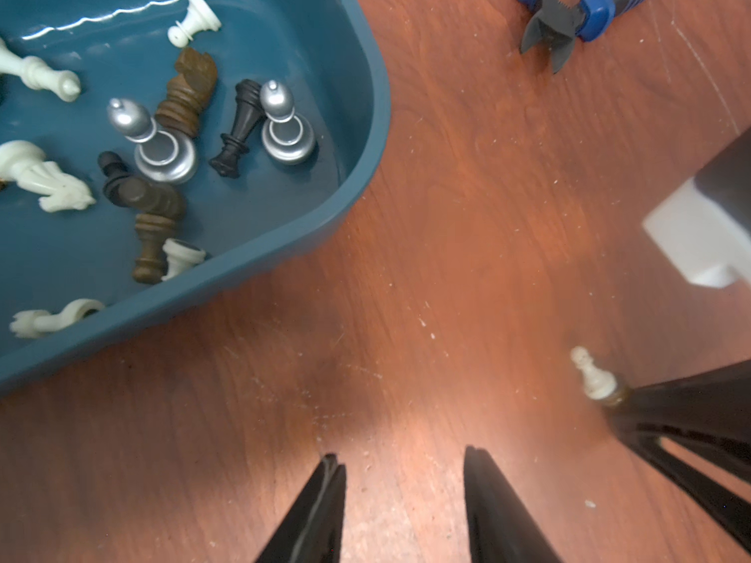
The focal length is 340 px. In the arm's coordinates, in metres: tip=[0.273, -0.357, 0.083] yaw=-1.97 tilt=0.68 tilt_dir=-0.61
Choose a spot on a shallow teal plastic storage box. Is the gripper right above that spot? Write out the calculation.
Shallow teal plastic storage box: pixel (17, 258)
Going straight down, the gripper lands at: (385, 406)
Gap right in the image ≈ -0.165 m
Gap up in the image ≈ 0.064 m
Image right, in the arm's axes = (cos(yaw), sin(yaw)) = (cos(-1.97), sin(-1.97)) = (-0.389, -0.921)
Image up, in the arm's axes = (-sin(yaw), cos(yaw)) = (0.921, -0.389)
Move = gap right × image right + gap up × image up = -0.165 × (-0.389, -0.921) + 0.064 × (0.921, -0.389) = (0.123, 0.127) m
Target = tip + move = (0.273, -0.357) + (0.123, 0.127) = (0.396, -0.230) m
Length of the move = √(0.123² + 0.127²) = 0.177 m
Lined up (within 0.02 m)? 0.177 ≥ 0.02, so no
